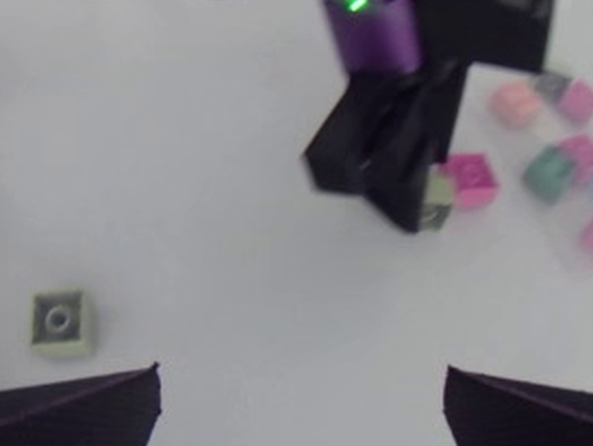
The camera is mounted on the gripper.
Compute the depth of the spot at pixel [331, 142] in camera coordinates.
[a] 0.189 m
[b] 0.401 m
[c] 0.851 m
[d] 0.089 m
[a] 0.189 m
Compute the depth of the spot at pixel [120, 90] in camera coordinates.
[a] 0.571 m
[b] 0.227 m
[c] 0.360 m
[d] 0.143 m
[c] 0.360 m
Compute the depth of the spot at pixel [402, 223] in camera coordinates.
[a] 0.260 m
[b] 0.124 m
[a] 0.260 m
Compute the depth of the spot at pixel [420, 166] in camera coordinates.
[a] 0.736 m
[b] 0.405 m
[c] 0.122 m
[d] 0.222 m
[d] 0.222 m
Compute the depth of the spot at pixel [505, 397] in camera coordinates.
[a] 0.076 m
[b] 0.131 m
[a] 0.076 m
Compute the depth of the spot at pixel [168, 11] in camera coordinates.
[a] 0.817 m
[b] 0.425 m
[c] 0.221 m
[b] 0.425 m
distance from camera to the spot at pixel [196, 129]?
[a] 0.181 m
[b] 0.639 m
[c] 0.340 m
[c] 0.340 m
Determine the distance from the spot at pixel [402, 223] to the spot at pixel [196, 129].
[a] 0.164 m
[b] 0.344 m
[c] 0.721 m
[a] 0.164 m
